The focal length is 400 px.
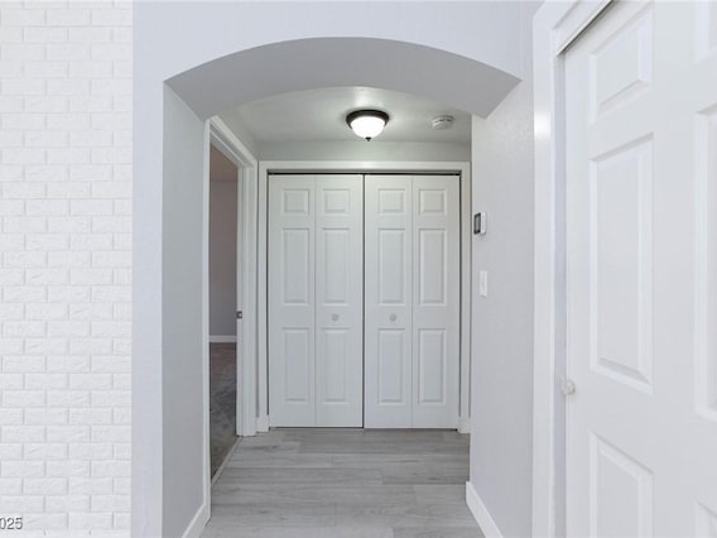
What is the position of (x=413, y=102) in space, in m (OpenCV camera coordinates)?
(0.33, -1.01, 2.44)

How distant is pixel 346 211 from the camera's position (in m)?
3.22

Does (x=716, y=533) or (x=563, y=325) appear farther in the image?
(x=563, y=325)

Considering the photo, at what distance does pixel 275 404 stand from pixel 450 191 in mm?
2214

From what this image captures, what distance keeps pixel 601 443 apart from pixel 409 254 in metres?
2.18

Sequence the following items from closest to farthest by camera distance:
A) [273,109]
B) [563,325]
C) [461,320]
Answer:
[563,325], [273,109], [461,320]

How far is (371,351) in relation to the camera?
3.26m

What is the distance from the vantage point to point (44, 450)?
5.18ft

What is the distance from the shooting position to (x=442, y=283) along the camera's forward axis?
324cm

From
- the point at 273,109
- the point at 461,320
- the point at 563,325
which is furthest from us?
the point at 461,320

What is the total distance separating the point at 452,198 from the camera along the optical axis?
3.22m

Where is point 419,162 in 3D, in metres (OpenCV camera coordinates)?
(0.48, -0.84, 3.16)

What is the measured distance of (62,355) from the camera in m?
1.58

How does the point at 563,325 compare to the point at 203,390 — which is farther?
the point at 203,390

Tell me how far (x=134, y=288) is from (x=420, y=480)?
1.93 meters

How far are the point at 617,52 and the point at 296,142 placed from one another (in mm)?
2431

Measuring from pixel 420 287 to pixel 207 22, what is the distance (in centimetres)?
229

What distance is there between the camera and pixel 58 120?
1.57 meters

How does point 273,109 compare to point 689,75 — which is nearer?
point 689,75

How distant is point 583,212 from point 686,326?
46cm

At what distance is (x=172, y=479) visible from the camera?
1631 mm

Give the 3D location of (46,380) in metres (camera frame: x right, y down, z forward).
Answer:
(-1.24, 0.44, 1.58)

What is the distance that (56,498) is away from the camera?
1.58 m
